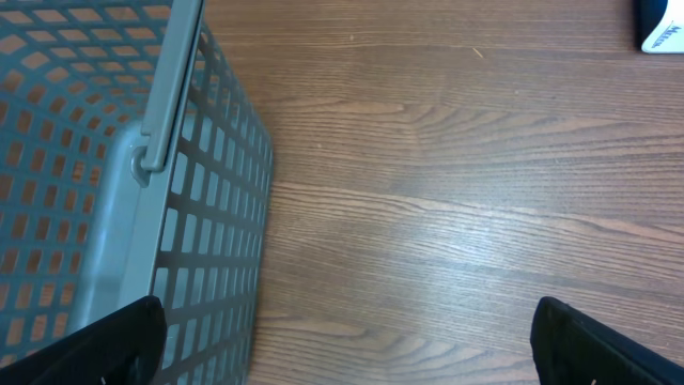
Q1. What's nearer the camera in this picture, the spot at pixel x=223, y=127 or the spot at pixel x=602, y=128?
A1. the spot at pixel x=223, y=127

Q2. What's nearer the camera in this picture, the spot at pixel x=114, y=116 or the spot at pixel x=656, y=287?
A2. the spot at pixel x=656, y=287

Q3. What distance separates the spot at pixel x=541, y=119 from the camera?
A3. 42.8 cm

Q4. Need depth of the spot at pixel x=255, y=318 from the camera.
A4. 43.0 cm

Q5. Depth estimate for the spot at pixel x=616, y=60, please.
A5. 42.9 cm

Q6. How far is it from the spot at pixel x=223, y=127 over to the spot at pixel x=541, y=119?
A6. 37.3 cm

